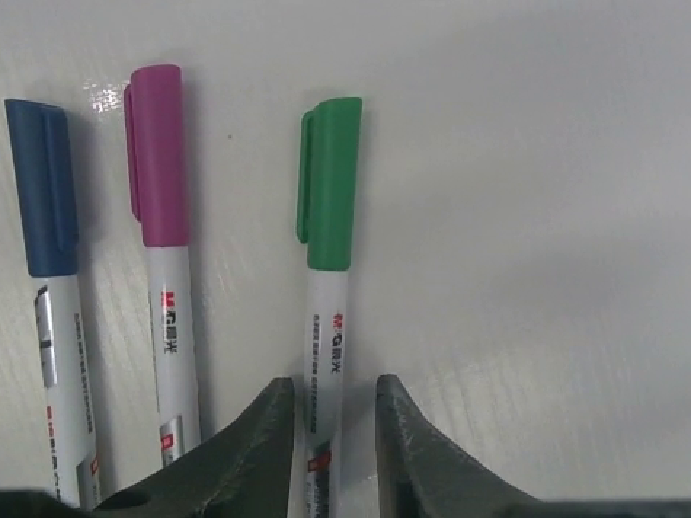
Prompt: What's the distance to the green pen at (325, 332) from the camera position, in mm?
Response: 144 mm

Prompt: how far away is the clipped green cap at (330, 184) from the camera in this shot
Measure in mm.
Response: 138 mm

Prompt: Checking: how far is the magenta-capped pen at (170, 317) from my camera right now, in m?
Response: 0.139 m

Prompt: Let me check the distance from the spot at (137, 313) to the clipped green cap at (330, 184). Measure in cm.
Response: 6.0 cm

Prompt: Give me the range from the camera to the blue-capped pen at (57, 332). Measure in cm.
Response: 13.7 cm

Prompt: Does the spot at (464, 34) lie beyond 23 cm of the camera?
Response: No

